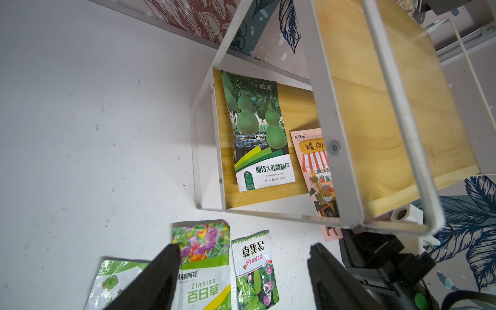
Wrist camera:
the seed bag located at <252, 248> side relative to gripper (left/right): right
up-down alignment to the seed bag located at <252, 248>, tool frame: down: 28 cm
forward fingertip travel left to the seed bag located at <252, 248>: 20 cm
